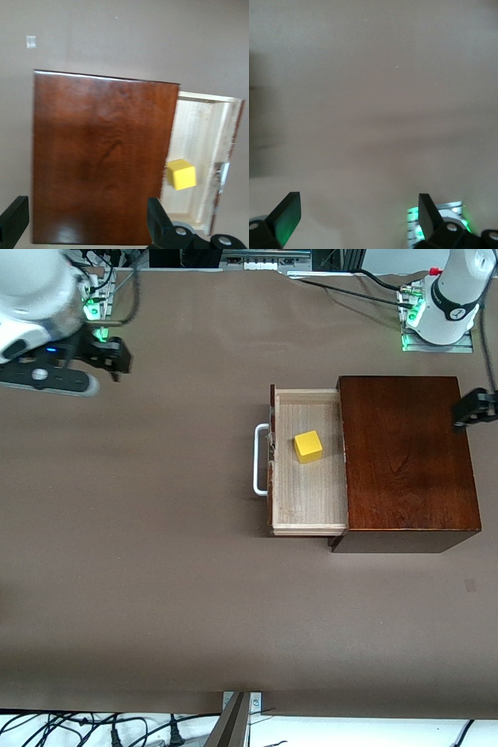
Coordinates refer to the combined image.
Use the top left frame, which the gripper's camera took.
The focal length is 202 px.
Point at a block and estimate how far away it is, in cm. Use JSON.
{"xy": [181, 174], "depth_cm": 44.3}
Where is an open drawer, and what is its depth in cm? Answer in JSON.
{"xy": [202, 156], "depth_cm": 48.6}
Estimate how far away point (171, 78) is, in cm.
56.6
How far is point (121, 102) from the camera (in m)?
0.355
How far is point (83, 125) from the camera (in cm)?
35.9
